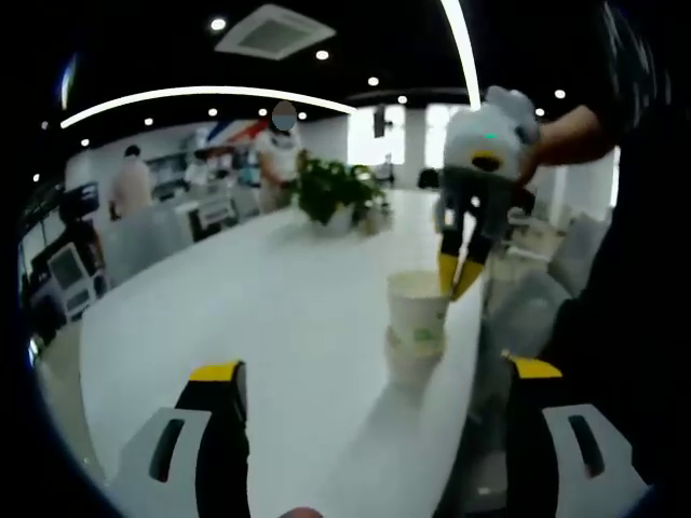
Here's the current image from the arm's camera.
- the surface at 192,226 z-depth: 210.6 cm.
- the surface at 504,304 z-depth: 38.9 cm.
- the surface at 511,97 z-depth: 12.0 cm.
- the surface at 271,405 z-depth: 26.5 cm.
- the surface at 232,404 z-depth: 6.4 cm.
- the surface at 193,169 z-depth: 325.4 cm.
